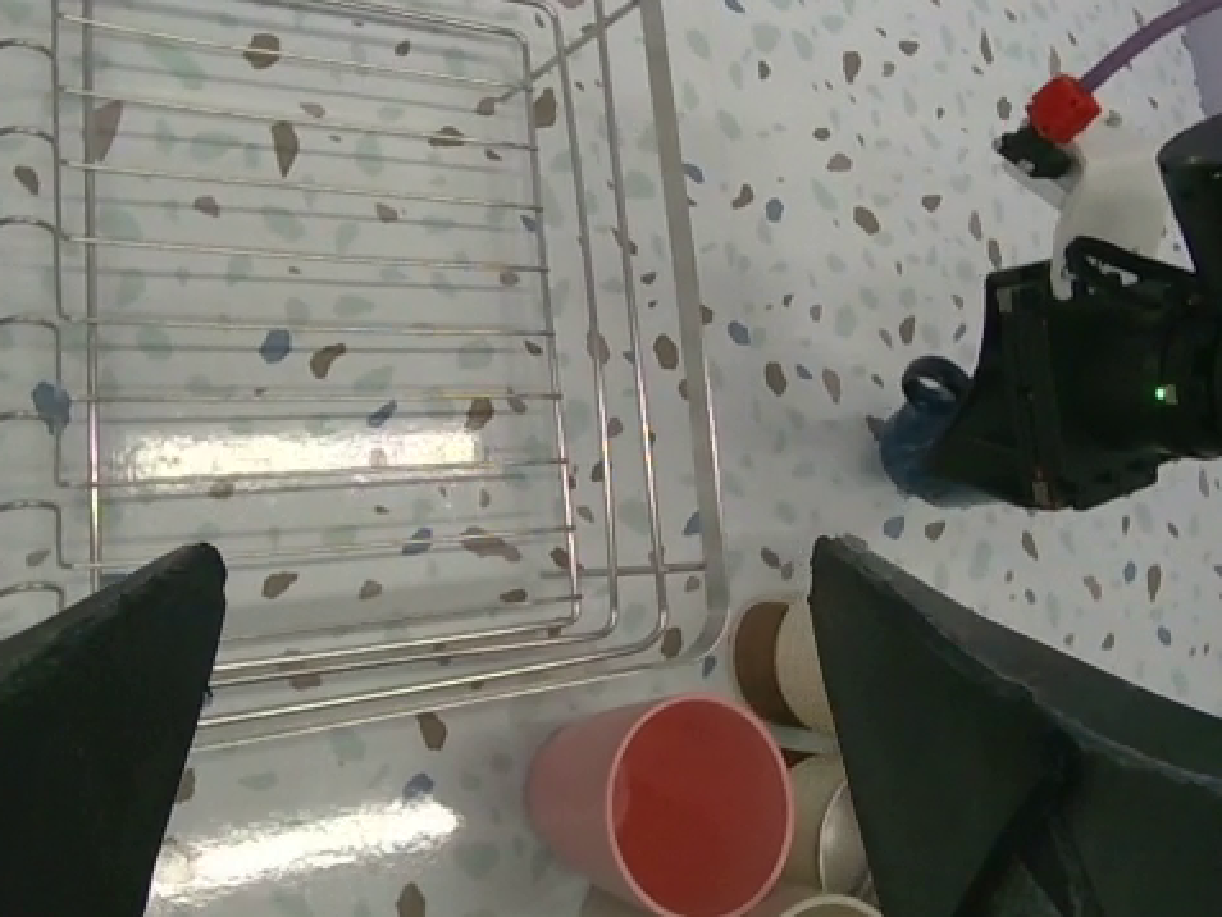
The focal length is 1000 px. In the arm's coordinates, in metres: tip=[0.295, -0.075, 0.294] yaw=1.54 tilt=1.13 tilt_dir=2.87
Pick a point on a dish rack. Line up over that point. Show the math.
Dish rack: pixel (206, 198)
Spot straight below the gripper: (222, 594)
Error right in the picture ≈ -0.019 m
Error up in the picture ≈ 0.163 m
Picture right, in the arm's axes = (cos(yaw), sin(yaw)) = (cos(1.54), sin(1.54)) = (0.031, 1.000)
Picture up, in the arm's axes = (-sin(yaw), cos(yaw)) = (-1.000, 0.031)
Move = error right × picture right + error up × picture up = -0.019 × (0.031, 1.000) + 0.163 × (-1.000, 0.031) = (-0.164, -0.014) m
Goal = tip + move = (0.295, -0.075) + (-0.164, -0.014) = (0.131, -0.089) m
Length of the move = √((-0.164)² + (-0.014)²) = 0.165 m
Already lined up (within 0.02 m)? 0.165 ≥ 0.02, so no
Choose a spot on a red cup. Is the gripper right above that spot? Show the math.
Red cup: pixel (662, 800)
Spot straight below the gripper: (222, 594)
Error right in the picture ≈ 0.181 m
Error up in the picture ≈ -0.085 m
Picture right, in the arm's axes = (cos(yaw), sin(yaw)) = (cos(1.54), sin(1.54)) = (0.031, 1.000)
Picture up, in the arm's axes = (-sin(yaw), cos(yaw)) = (-1.000, 0.031)
Move = error right × picture right + error up × picture up = 0.181 × (0.031, 1.000) + (-0.085) × (-1.000, 0.031) = (0.091, 0.178) m
Goal = tip + move = (0.295, -0.075) + (0.091, 0.178) = (0.386, 0.103) m
Length of the move = √(0.091² + 0.178²) = 0.200 m
Lined up (within 0.02 m)? 0.200 ≥ 0.02, so no
